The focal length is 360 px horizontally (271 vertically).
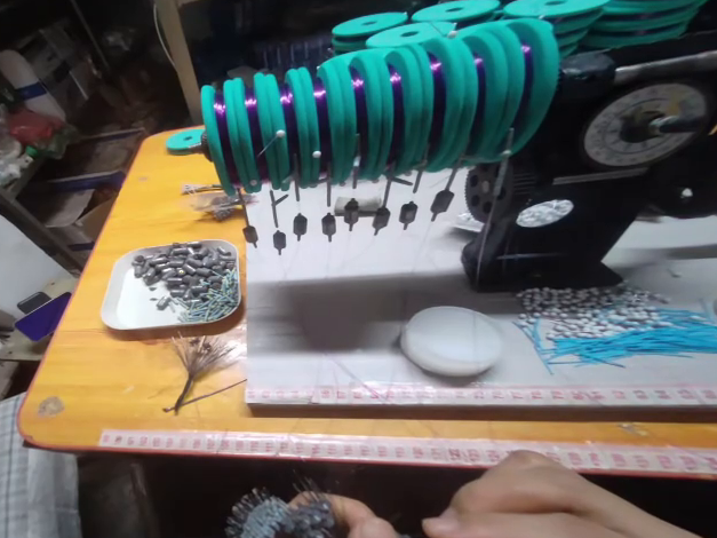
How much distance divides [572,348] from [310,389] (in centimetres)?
17.2

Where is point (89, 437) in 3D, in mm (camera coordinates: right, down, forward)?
(-192, 170, 214)

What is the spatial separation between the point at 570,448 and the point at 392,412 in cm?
9.8

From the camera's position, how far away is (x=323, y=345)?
0.284 metres

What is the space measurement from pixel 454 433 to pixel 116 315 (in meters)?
0.288

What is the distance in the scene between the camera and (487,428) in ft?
0.876

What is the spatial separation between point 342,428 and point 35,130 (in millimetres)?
1281

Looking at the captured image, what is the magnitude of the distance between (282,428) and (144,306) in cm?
19.1

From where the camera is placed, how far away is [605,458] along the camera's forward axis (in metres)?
0.273

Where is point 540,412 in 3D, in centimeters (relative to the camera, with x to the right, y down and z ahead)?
(10.0, 11.5, 27.4)

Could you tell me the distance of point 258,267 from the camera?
33.7 cm

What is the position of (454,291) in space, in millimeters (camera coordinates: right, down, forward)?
(66, 24, 337)

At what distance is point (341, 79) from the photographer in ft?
0.629

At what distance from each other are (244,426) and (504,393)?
0.167 m

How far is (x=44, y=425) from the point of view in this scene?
0.698 ft

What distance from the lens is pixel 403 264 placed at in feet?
1.162

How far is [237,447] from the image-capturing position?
0.759ft

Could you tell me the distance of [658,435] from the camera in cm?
28.8
